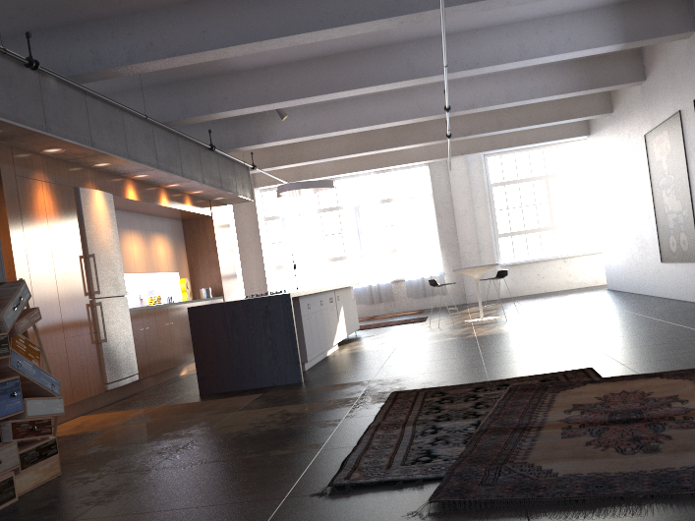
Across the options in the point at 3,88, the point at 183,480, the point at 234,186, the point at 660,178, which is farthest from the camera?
the point at 234,186

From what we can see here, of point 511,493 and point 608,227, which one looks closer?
point 511,493

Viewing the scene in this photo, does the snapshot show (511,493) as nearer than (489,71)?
Yes

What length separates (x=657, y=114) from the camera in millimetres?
13423

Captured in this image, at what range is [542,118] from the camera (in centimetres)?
1688

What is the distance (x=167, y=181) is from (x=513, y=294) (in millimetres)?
12698

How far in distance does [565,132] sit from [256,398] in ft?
43.8

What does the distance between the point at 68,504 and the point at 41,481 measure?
32.3 inches

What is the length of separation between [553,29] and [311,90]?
3187 millimetres

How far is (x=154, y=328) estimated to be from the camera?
1139cm

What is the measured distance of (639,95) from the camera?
47.3ft

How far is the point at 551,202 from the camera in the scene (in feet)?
74.2

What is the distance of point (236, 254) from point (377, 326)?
7.09m

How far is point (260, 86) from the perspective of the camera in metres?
11.6

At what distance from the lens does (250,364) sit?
9267mm

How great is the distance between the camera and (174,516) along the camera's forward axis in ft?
13.4

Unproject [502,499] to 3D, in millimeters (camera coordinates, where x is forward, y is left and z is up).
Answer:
(3531, -636, -980)

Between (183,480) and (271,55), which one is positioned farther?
(271,55)

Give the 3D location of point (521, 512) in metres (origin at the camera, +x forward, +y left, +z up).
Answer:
(3.39, -0.68, -0.99)

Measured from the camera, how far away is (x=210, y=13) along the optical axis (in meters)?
8.76

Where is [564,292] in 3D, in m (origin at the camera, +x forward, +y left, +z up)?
(21.12, -5.26, -0.78)

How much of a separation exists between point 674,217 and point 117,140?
8.23 metres

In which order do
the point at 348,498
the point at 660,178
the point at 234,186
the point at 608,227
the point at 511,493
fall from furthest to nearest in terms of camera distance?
the point at 608,227 → the point at 234,186 → the point at 660,178 → the point at 348,498 → the point at 511,493
